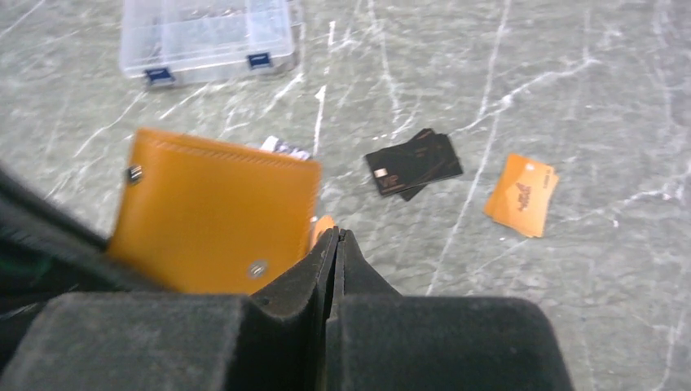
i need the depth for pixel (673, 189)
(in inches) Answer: 15.7 in or so.
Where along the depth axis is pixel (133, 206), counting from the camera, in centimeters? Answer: Approximately 11.8 cm.
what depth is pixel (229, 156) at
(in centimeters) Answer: Close to 13.3 cm.
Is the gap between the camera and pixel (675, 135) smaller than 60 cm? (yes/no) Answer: yes
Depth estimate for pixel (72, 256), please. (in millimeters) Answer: 105 mm or so.
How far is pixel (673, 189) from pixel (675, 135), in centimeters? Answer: Roughly 7.6 cm in a straight line.
